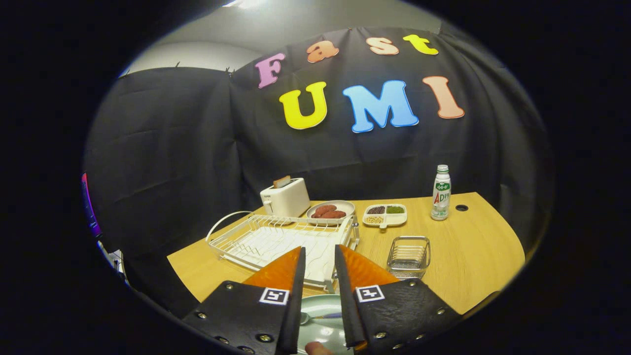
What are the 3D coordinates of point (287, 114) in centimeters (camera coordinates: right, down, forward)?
(-18.8, -46.3, 85.2)

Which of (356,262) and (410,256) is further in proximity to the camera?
(410,256)

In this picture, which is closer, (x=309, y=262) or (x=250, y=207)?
(x=309, y=262)

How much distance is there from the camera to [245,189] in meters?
1.06

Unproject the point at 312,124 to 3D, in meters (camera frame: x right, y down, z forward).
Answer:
(-0.040, -0.367, 0.819)

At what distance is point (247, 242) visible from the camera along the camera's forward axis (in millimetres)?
478

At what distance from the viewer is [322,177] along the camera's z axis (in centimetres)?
88.5

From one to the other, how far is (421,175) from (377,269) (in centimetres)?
74.6

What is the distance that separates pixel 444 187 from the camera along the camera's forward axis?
1.204ft

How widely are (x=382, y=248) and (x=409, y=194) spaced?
1.573 feet

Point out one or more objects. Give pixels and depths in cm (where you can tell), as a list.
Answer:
- pale green plate (323, 306)
- white wire dish rack (276, 239)
- bottle (440, 193): 37.7 cm
- divided snack dish (384, 215): 50.7 cm
- white toaster (284, 197): 60.6 cm
- small wire basket (408, 255)

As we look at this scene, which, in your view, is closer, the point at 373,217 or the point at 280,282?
the point at 280,282

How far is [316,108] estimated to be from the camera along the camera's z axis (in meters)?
0.78

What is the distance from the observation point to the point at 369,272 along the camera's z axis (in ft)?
0.29

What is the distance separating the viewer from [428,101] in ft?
1.81

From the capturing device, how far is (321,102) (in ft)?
2.51

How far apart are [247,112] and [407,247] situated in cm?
120.4

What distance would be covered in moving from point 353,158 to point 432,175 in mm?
419
